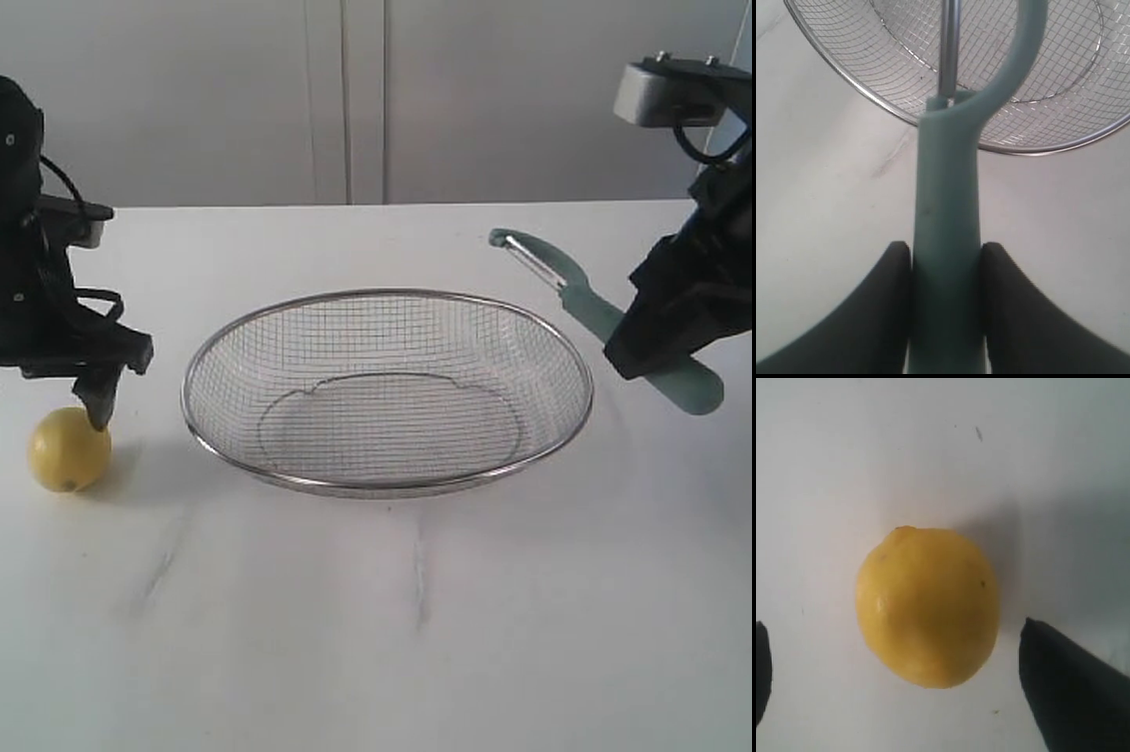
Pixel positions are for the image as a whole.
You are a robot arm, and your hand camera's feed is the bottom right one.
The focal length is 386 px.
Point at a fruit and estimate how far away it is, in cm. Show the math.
Location: (928, 607)
Opposite edges: (922, 686), (931, 528)
Size in the image = √((931 − 922)² + (686 − 528)²) = 158 px
Physical size ≈ 5.9 cm
Distance = focal length × physical size ÷ size in the image = 386 × 5.9 ÷ 158 = 14.4 cm
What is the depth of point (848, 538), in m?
0.189
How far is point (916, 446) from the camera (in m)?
0.176
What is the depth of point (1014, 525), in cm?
17.8
